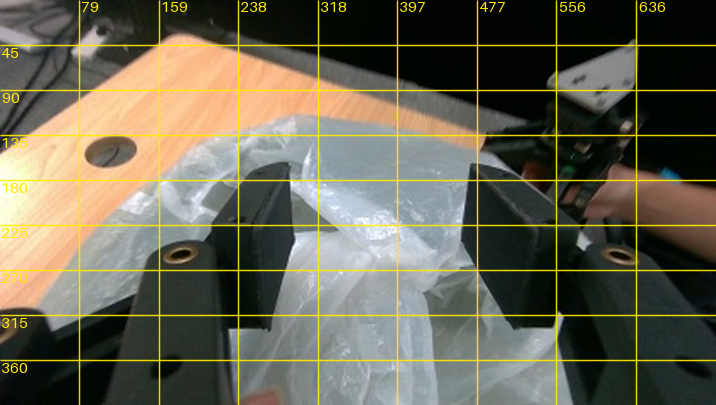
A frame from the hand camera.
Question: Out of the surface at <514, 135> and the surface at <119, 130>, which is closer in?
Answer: The surface at <514, 135>

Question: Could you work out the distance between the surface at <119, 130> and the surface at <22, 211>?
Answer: 5.0 inches

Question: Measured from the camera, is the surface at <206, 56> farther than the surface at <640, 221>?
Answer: Yes

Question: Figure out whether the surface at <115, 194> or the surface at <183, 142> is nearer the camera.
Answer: The surface at <115, 194>

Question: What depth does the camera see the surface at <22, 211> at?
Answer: 13.2 inches

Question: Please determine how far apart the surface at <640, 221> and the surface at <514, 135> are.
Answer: 6.4 inches

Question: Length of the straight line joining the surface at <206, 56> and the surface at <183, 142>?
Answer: 7.2 inches

